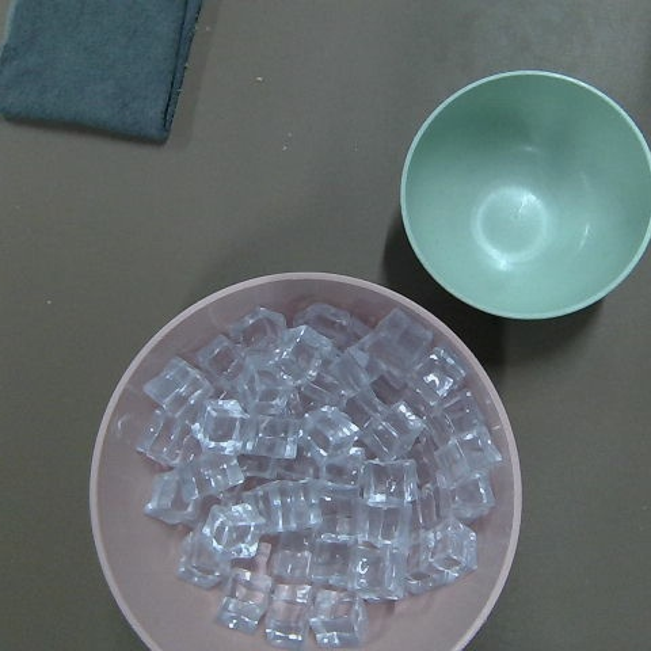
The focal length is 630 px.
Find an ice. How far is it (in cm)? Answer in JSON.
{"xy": [338, 620], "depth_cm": 32.0}
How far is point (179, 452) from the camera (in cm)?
32.3
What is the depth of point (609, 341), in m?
0.377
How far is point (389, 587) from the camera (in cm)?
31.9
